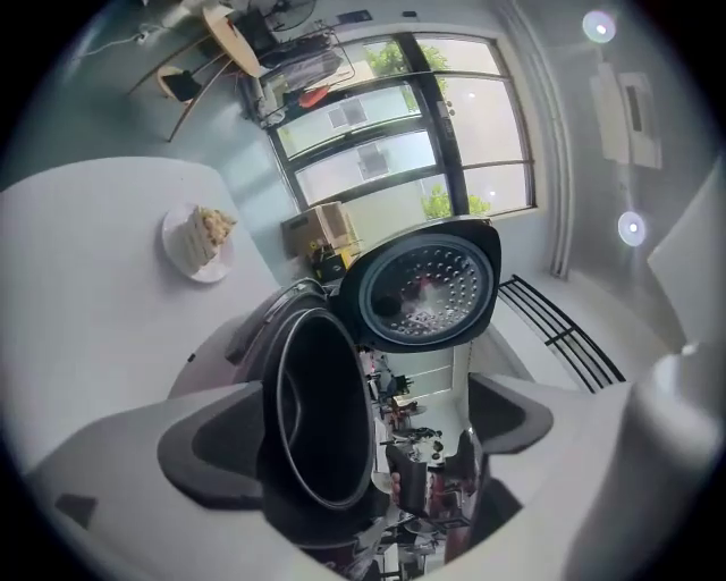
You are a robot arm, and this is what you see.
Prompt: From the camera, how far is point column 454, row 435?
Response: The distance between the lens and point column 454, row 435 is 4.01 m.

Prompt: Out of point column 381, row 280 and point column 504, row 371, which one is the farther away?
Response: Of point column 381, row 280 and point column 504, row 371, the more remote from the camera is point column 504, row 371.

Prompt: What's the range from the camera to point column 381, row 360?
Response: The distance between the camera and point column 381, row 360 comes out to 3.31 m.

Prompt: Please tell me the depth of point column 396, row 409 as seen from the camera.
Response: The estimated depth of point column 396, row 409 from the camera is 4.66 m.

